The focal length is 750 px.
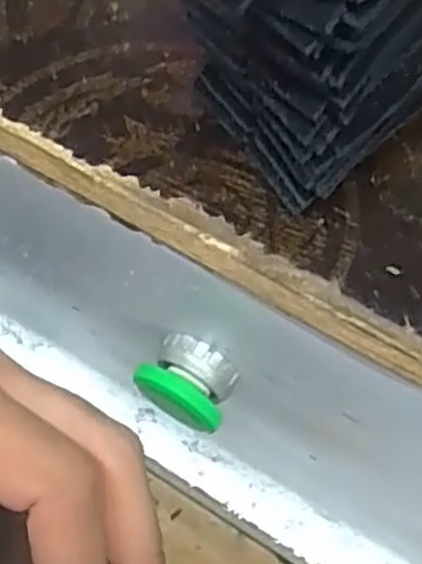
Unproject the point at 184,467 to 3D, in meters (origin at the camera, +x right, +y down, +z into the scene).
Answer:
(-0.015, 0.098, 0.399)

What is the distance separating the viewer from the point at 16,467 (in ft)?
0.534

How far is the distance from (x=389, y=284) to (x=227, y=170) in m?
0.057

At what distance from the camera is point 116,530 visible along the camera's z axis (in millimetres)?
182

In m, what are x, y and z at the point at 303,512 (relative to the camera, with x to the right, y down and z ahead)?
(0.047, 0.117, 0.386)

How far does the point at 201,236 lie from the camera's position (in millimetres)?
215

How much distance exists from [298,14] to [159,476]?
0.356 m

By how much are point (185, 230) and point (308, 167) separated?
40mm

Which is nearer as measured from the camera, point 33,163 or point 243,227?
point 243,227

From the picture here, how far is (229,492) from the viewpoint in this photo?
39.3cm

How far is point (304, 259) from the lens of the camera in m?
0.209

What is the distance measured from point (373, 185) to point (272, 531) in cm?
22.6

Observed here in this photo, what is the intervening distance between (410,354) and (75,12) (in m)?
0.157

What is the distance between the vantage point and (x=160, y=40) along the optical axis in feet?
0.810

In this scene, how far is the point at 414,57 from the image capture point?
213mm

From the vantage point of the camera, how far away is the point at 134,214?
224 millimetres

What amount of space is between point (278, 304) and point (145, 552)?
7.7 cm

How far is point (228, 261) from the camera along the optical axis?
21.5cm

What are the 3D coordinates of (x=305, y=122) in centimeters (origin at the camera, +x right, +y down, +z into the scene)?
(2.3, -4.0, 19.0)
